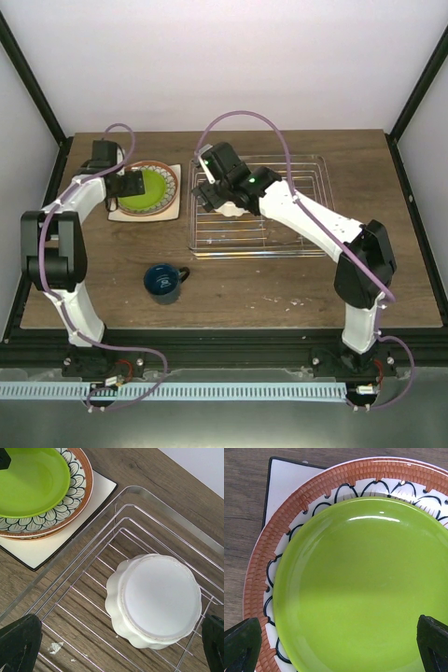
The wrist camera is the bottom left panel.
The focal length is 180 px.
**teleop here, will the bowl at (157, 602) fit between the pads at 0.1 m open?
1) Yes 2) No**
2

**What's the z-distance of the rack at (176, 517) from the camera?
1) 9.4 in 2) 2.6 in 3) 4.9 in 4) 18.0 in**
1

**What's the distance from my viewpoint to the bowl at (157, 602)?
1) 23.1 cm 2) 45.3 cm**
1

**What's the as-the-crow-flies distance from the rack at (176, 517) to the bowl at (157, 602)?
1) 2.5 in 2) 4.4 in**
2

